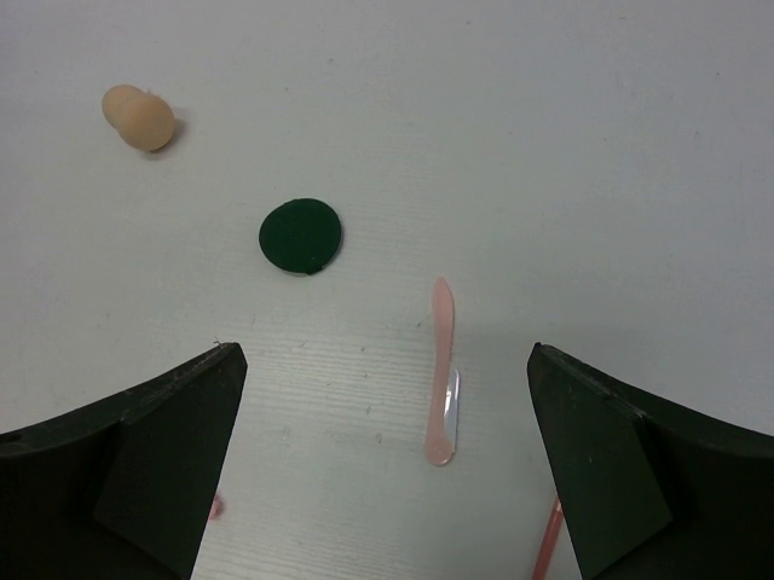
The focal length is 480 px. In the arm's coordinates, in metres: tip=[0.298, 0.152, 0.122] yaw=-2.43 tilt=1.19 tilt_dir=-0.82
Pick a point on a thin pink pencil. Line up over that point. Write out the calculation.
Thin pink pencil: at (547, 544)
Spot straight below the gripper: (410, 398)
Offset right in the picture ≈ 0.067 m
Offset up in the picture ≈ -0.072 m
Picture right, in the arm's axes = (cos(yaw), sin(yaw)) = (cos(-2.43), sin(-2.43)) = (-0.757, -0.653)
Picture up, in the arm's axes = (-sin(yaw), cos(yaw)) = (0.653, -0.757)
Move = offset right · picture right + offset up · picture up = 0.067 · (-0.757, -0.653) + (-0.072) · (0.653, -0.757) = (-0.098, 0.011) m
Goal = tip + move = (0.298, 0.152) + (-0.098, 0.011) = (0.200, 0.163) m
Length of the move = √((-0.098)² + 0.011²) = 0.099 m
Lined up already (within 0.02 m)? 0.099 ≥ 0.02, so no
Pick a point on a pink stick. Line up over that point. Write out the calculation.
Pink stick: at (442, 369)
Spot straight below the gripper: (410, 398)
Offset right in the picture ≈ 0.018 m
Offset up in the picture ≈ 0.016 m
Picture right, in the arm's axes = (cos(yaw), sin(yaw)) = (cos(-2.43), sin(-2.43)) = (-0.757, -0.653)
Picture up, in the arm's axes = (-sin(yaw), cos(yaw)) = (0.653, -0.757)
Move = offset right · picture right + offset up · picture up = 0.018 · (-0.757, -0.653) + 0.016 · (0.653, -0.757) = (-0.003, -0.024) m
Goal = tip + move = (0.298, 0.152) + (-0.003, -0.024) = (0.295, 0.128) m
Length of the move = √((-0.003)² + (-0.024)²) = 0.024 m
Lined up already (within 0.02 m)? 0.024 ≥ 0.02, so no
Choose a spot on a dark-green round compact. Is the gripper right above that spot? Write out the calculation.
Dark-green round compact: at (300, 236)
Spot straight below the gripper: (410, 398)
Offset right in the picture ≈ -0.067 m
Offset up in the picture ≈ 0.100 m
Picture right, in the arm's axes = (cos(yaw), sin(yaw)) = (cos(-2.43), sin(-2.43)) = (-0.757, -0.653)
Picture up, in the arm's axes = (-sin(yaw), cos(yaw)) = (0.653, -0.757)
Move = offset right · picture right + offset up · picture up = -0.067 · (-0.757, -0.653) + 0.100 · (0.653, -0.757) = (0.116, -0.032) m
Goal = tip + move = (0.298, 0.152) + (0.116, -0.032) = (0.414, 0.120) m
Length of the move = √(0.116² + (-0.032)²) = 0.120 m
Lined up (within 0.02 m)? 0.120 ≥ 0.02, so no
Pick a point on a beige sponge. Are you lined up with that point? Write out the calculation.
Beige sponge: at (139, 117)
Spot straight below the gripper: (410, 398)
Offset right in the picture ≈ -0.174 m
Offset up in the picture ≈ 0.182 m
Picture right, in the arm's axes = (cos(yaw), sin(yaw)) = (cos(-2.43), sin(-2.43)) = (-0.757, -0.653)
Picture up, in the arm's axes = (-sin(yaw), cos(yaw)) = (0.653, -0.757)
Move = offset right · picture right + offset up · picture up = -0.174 · (-0.757, -0.653) + 0.182 · (0.653, -0.757) = (0.251, -0.024) m
Goal = tip + move = (0.298, 0.152) + (0.251, -0.024) = (0.549, 0.128) m
Length of the move = √(0.251² + (-0.024)²) = 0.252 m
Lined up (within 0.02 m)? 0.252 ≥ 0.02, so no
